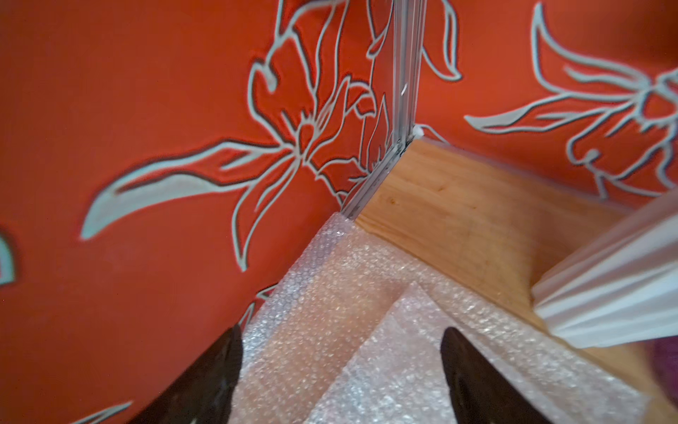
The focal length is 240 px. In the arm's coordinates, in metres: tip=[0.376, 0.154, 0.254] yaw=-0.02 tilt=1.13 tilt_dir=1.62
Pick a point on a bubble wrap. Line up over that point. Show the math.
Bubble wrap: pixel (342, 337)
Spot straight below the gripper: (371, 378)
Offset right in the picture ≈ -0.035 m
Offset up in the picture ≈ 0.042 m
Picture right, in the arm's axes = (cos(yaw), sin(yaw)) = (cos(-0.02), sin(-0.02)) = (1.000, -0.020)
Picture up, in the arm's axes = (-sin(yaw), cos(yaw)) = (0.020, 1.000)
Move = offset right × picture right + offset up × picture up = -0.035 × (1.000, -0.020) + 0.042 × (0.020, 1.000) = (-0.034, 0.043) m
Goal = tip + move = (0.376, 0.154) + (-0.034, 0.043) = (0.342, 0.197) m
Length of the move = √((-0.034)² + 0.043²) = 0.055 m
Lined up already (within 0.02 m)? 0.055 ≥ 0.02, so no
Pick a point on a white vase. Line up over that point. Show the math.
White vase: pixel (606, 296)
Spot straight below the gripper: (371, 378)
Offset right in the picture ≈ 0.208 m
Offset up in the picture ≈ 0.047 m
Picture right, in the arm's axes = (cos(yaw), sin(yaw)) = (cos(-0.02), sin(-0.02)) = (1.000, -0.020)
Picture up, in the arm's axes = (-sin(yaw), cos(yaw)) = (0.020, 1.000)
Move = offset right × picture right + offset up × picture up = 0.208 × (1.000, -0.020) + 0.047 × (0.020, 1.000) = (0.209, 0.043) m
Goal = tip + move = (0.376, 0.154) + (0.209, 0.043) = (0.585, 0.197) m
Length of the move = √(0.209² + 0.043²) = 0.213 m
Lined up already (within 0.02 m)? 0.213 ≥ 0.02, so no
